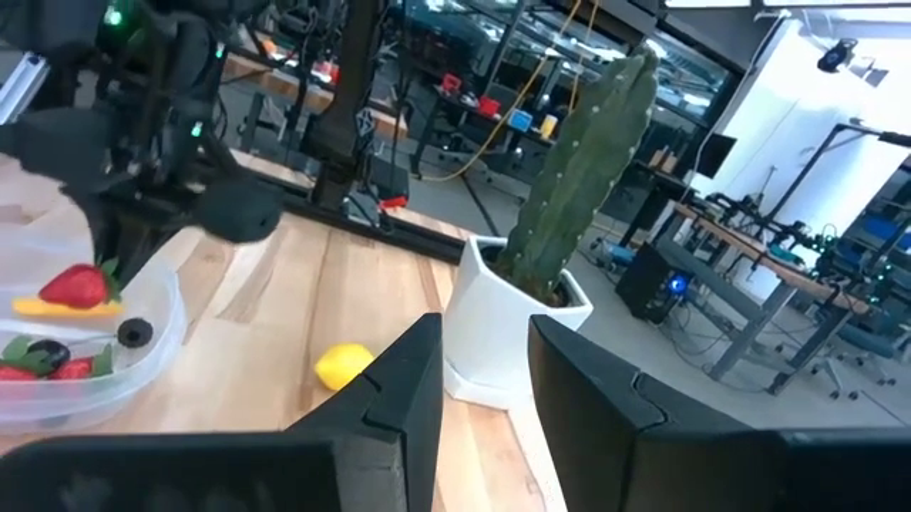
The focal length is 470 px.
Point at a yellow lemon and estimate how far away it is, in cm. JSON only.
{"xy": [346, 360], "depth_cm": 39.2}
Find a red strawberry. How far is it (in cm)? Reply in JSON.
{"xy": [23, 376], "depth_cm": 27.8}
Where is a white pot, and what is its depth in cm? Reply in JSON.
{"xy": [491, 307], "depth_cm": 43.8}
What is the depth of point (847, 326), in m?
3.610
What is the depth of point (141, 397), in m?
0.331
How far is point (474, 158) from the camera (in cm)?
472.4
